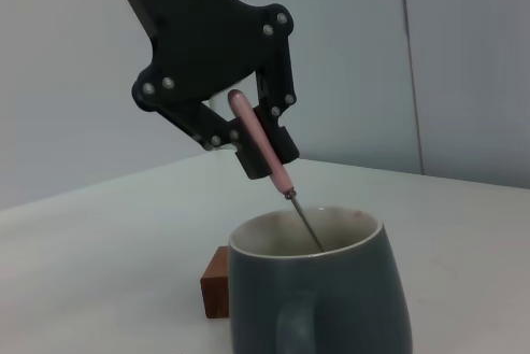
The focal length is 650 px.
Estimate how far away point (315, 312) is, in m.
0.296
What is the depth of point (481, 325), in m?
0.398
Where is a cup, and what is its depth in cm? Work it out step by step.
Position in the image: (321, 324)
Endpoints: (230, 299), (404, 299)
Span in the image = 404 − 230 = 174 px
Physical span ≈ 8.6 cm
Depth = focal length × physical span ÷ span in the image = 650 × 8.6 ÷ 174 = 32.1 cm
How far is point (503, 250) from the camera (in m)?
0.505
